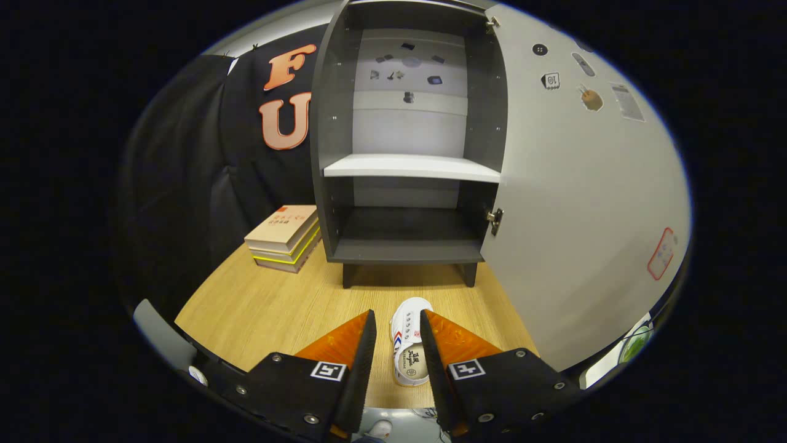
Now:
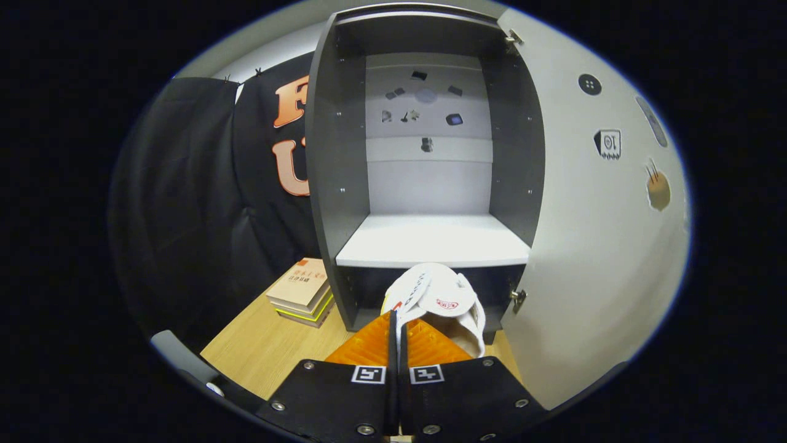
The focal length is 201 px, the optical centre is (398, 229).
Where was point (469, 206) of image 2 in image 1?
[444, 150]
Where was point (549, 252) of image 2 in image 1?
[518, 167]
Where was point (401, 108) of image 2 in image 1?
[388, 69]
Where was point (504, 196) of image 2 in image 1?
[476, 140]
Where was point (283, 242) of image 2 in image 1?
[260, 199]
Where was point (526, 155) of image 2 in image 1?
[495, 103]
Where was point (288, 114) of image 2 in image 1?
[278, 78]
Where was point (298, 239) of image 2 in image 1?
[276, 195]
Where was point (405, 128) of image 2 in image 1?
[390, 84]
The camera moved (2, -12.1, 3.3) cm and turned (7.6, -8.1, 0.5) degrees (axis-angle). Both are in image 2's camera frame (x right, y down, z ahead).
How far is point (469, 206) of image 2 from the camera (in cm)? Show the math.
In image 1: (444, 150)
Lens distortion: too large to triangulate
Depth: about 55.1 cm
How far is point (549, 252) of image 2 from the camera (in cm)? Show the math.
In image 1: (518, 167)
Lens distortion: too large to triangulate
Depth: about 22.4 cm
